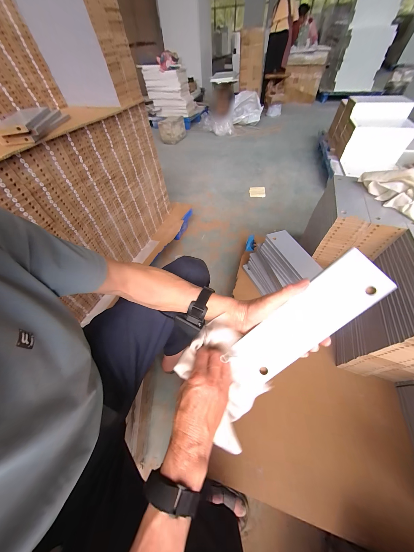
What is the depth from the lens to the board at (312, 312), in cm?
29.9
